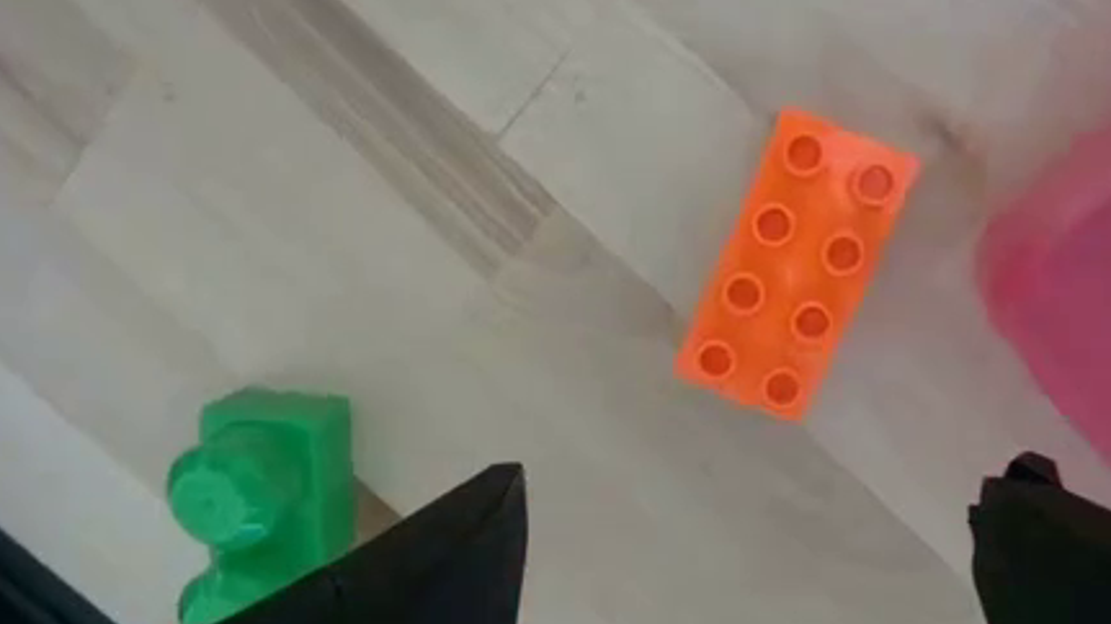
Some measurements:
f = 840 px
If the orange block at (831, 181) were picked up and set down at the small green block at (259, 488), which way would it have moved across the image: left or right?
left

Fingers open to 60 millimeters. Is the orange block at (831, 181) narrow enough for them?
yes

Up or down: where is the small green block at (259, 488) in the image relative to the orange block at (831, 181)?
down

